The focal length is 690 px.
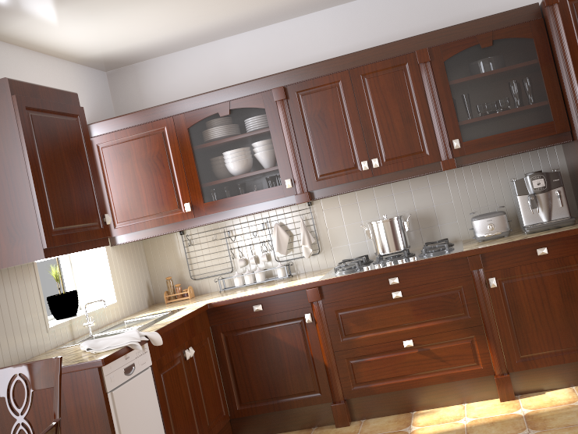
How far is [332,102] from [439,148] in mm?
663

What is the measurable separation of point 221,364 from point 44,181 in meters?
1.62

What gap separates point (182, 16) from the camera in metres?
3.90

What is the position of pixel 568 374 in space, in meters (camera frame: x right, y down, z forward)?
(1.47, 0.82, 3.64)

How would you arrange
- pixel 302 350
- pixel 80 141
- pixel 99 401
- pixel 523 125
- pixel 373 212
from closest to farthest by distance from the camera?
pixel 99 401, pixel 80 141, pixel 523 125, pixel 302 350, pixel 373 212

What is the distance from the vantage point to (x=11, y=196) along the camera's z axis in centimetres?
292

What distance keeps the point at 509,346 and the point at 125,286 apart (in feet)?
7.65

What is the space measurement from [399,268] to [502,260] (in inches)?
21.4

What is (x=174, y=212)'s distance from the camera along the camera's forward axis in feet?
13.8

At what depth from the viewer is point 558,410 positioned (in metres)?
3.35

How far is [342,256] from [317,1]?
161cm

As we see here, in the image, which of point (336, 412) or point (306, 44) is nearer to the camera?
point (336, 412)

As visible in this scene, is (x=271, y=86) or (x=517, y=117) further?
(x=271, y=86)

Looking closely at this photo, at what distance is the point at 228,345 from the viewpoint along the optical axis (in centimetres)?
405

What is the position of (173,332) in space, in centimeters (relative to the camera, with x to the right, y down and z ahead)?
(-59, 59, 358)

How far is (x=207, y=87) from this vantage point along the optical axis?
459 cm

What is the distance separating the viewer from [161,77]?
466 cm

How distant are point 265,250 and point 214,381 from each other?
938 mm

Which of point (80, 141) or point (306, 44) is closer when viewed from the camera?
point (80, 141)

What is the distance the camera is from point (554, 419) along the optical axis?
10.7 ft

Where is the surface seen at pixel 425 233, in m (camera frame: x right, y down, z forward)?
(0.86, 0.10, 4.31)

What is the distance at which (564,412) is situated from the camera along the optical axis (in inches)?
131

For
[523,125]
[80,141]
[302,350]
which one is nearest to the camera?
[80,141]
